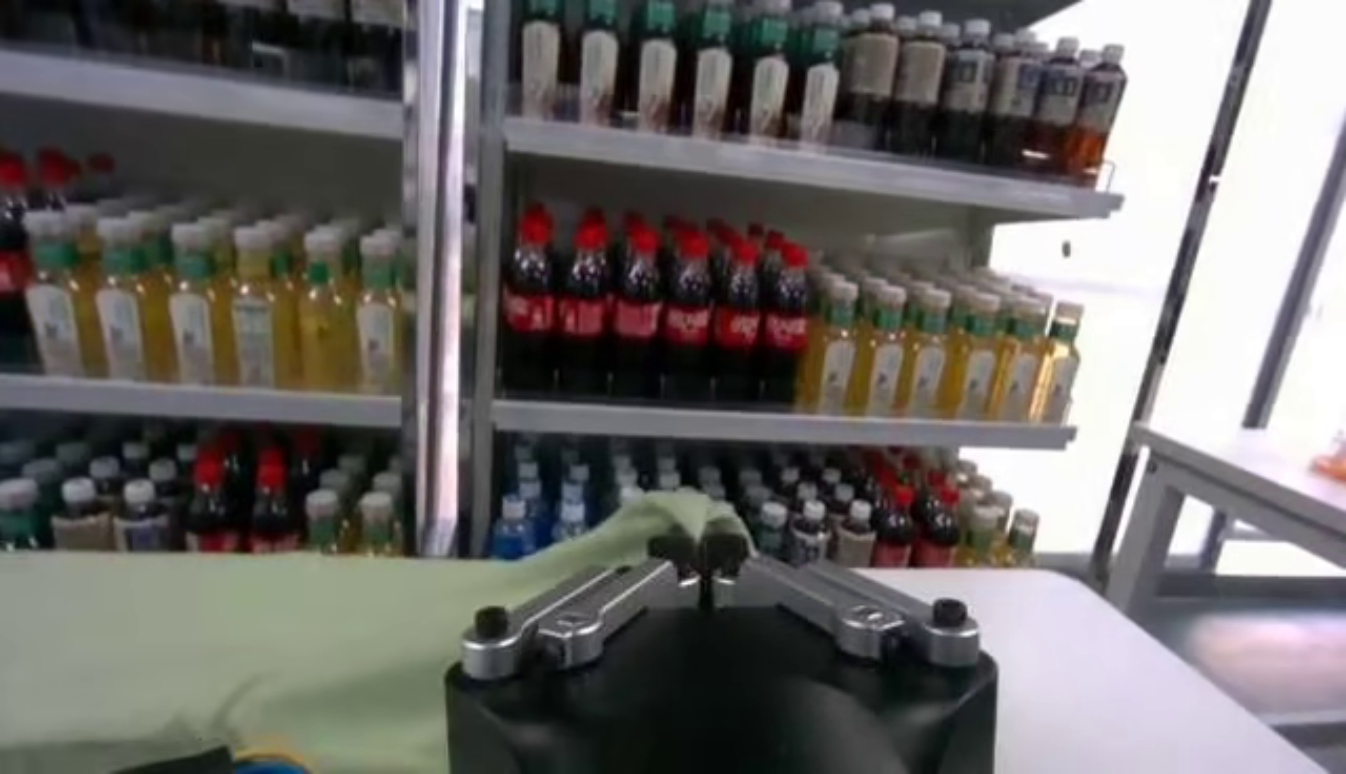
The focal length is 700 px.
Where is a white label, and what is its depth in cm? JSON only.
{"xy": [118, 310], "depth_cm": 83.1}
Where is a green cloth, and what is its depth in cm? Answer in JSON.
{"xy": [175, 655], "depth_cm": 31.2}
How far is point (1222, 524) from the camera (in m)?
2.043
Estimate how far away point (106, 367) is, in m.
0.852
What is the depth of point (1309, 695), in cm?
168.5
